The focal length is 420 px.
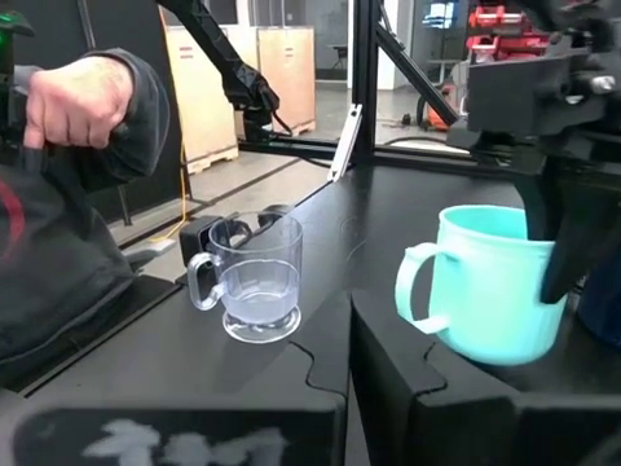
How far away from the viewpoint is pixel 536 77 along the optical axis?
185 millimetres

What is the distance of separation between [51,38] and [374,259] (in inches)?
89.55

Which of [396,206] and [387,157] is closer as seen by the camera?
[396,206]

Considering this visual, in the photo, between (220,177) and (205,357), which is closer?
(205,357)

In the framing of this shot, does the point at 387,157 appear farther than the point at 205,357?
Yes

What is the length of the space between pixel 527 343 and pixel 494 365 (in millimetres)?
48

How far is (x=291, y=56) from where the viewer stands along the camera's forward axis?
362.3 cm

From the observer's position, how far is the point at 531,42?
1937 mm

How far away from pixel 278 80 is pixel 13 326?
10.833 ft

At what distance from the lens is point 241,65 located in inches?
29.93

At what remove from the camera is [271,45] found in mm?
3466

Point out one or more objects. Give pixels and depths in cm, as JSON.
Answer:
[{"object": "person", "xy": [8, 246], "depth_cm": 61.5}]

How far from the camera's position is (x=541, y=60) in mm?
181

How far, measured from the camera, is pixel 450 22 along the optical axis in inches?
180.80

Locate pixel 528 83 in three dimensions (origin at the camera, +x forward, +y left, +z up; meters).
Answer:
(0.189, -0.098, 0.068)

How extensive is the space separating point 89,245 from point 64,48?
6.023 feet

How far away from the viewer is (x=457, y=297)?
0.275 m

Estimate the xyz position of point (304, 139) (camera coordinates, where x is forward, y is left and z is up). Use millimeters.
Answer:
(847, 12, 190)
